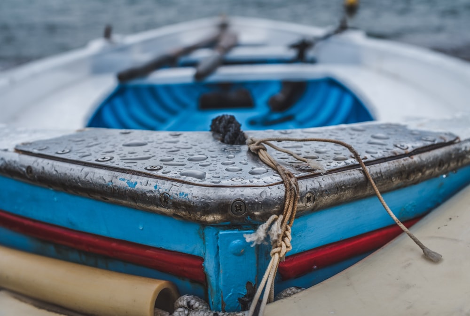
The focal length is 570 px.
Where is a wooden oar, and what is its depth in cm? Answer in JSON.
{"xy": [169, 56], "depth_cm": 203.6}
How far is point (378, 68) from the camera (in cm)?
183.1
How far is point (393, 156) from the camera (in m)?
0.92
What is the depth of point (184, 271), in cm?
89.0
